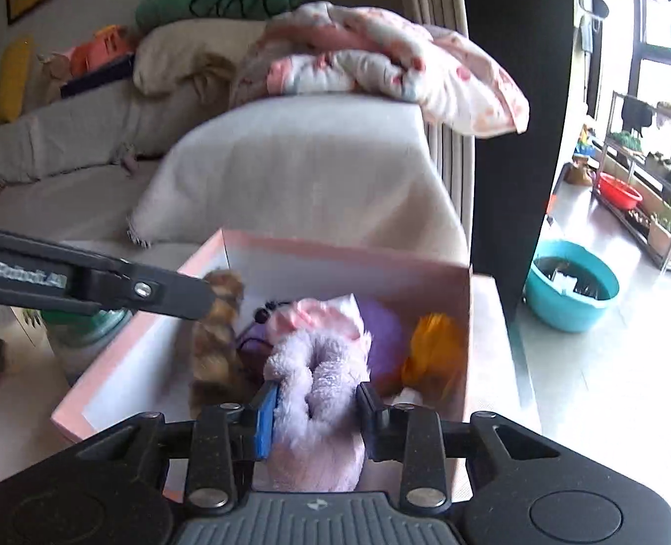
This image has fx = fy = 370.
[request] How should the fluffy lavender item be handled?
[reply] Grip it gently and lift slowly.
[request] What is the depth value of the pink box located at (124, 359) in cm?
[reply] 19.4 centimetres
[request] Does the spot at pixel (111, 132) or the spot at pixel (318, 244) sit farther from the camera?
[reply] The spot at pixel (111, 132)
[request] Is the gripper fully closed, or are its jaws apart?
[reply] The gripper's jaws are apart, with a fluffy item between them.
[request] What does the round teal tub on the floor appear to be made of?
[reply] Smooth plastic
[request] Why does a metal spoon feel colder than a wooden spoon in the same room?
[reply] Metal conducts heat away from the hand faster than wood does.
